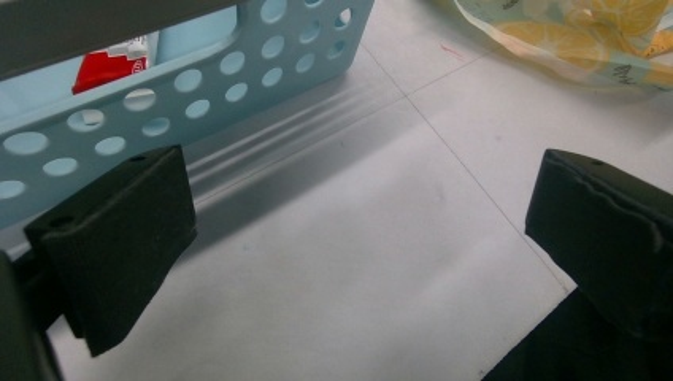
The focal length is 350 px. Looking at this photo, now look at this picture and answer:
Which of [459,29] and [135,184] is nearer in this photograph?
[135,184]

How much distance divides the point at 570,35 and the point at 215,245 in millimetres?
219

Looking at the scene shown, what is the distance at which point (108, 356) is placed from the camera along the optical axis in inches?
4.24

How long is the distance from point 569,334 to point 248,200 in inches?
5.17

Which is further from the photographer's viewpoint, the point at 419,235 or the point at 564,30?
the point at 564,30

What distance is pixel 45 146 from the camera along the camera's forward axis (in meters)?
0.094

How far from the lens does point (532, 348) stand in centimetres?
12.5

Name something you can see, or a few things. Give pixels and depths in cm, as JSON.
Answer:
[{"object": "basket", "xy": [238, 78], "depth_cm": 11.8}]

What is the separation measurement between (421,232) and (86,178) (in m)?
0.120

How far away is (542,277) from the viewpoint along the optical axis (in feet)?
0.455

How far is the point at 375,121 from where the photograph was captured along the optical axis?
15.7 cm

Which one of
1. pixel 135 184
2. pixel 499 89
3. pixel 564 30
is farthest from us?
pixel 564 30

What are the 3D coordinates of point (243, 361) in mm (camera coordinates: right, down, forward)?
(-30, 56, 112)

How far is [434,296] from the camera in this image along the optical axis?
130 millimetres

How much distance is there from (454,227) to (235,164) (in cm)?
9.3

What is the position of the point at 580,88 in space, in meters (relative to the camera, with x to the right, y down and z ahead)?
(0.132, -0.056, 0.186)

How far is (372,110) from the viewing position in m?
0.159

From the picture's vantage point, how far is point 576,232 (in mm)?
73
